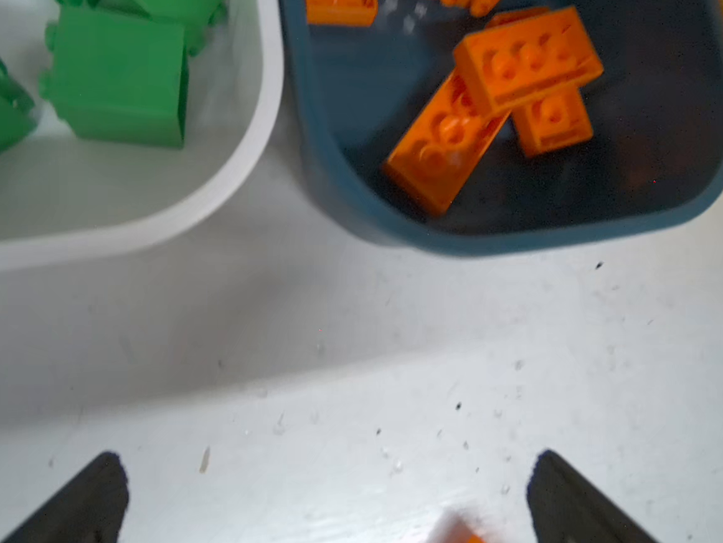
the point at <231, 230> vs the point at <672, 429> nearer: point at <231, 230>
the point at <653, 382>-the point at <17, 437> closer to camera: point at <17, 437>
closer to camera (the point at <120, 377> vs the point at <653, 78>): point at <120, 377>
depth reading for the point at <288, 383> (metres): 0.168
Euclidean the point at <288, 383>–the point at <653, 382> (metres): 0.178
